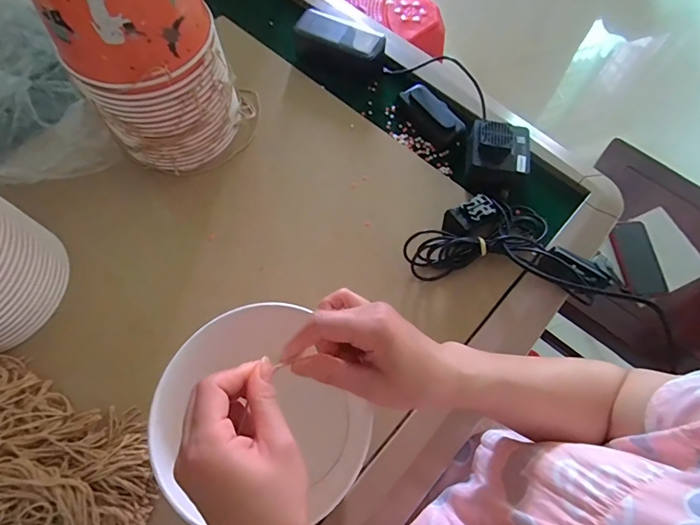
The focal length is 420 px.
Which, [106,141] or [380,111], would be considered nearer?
[106,141]

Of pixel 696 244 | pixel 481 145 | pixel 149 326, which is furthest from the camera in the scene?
pixel 696 244

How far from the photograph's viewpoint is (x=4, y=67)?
571mm

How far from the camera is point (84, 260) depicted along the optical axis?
507 millimetres

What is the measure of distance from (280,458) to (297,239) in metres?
0.32

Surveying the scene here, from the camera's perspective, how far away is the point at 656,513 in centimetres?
23.9

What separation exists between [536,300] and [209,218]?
41.5 cm

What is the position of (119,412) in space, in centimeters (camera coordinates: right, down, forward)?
(-23.8, 15.6, 43.9)

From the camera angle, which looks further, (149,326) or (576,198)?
(576,198)

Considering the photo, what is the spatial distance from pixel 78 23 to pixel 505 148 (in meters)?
0.47

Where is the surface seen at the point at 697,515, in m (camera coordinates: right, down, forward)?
(0.185, 0.134, 0.225)

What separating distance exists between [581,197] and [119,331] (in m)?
0.59

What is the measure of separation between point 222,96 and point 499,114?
38.5 cm

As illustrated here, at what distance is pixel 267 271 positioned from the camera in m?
0.49

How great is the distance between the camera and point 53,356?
1.516ft

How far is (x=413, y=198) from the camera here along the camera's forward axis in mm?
546

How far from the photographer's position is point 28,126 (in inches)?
20.59

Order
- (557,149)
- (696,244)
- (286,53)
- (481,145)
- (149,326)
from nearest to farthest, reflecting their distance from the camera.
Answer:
(149,326) < (481,145) < (557,149) < (286,53) < (696,244)

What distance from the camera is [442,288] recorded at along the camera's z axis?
49.8 cm

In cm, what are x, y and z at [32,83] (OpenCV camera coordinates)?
(-44.2, -24.9, 59.1)

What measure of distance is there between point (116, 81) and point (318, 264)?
0.926ft

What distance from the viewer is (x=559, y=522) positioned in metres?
0.28

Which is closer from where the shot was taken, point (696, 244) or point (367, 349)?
point (367, 349)
